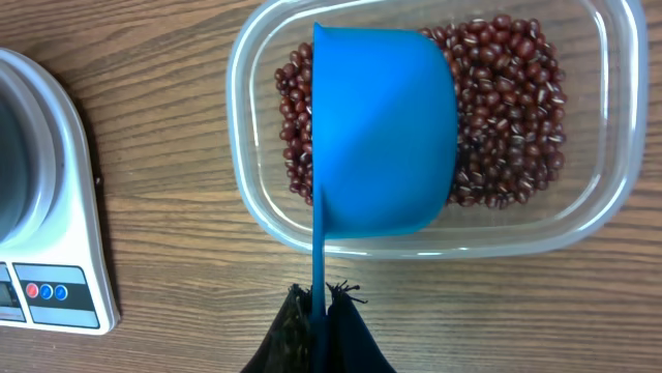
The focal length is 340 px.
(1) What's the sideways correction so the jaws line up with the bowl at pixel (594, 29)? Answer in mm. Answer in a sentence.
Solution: The lateral shift required before the jaws line up with the bowl at pixel (594, 29) is 141 mm right.
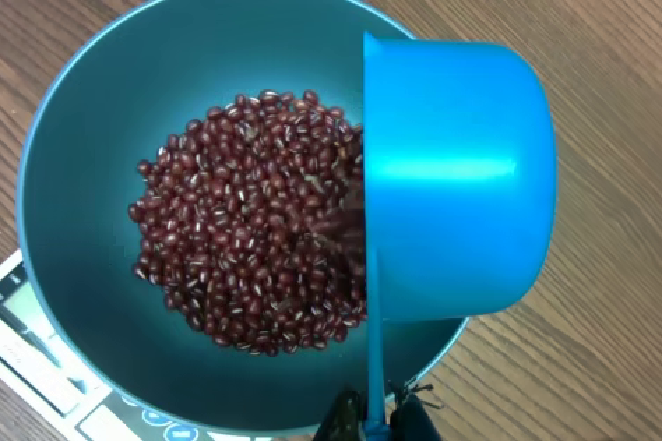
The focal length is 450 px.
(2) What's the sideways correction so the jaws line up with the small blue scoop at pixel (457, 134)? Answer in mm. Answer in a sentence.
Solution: The lateral shift required before the jaws line up with the small blue scoop at pixel (457, 134) is 14 mm right.
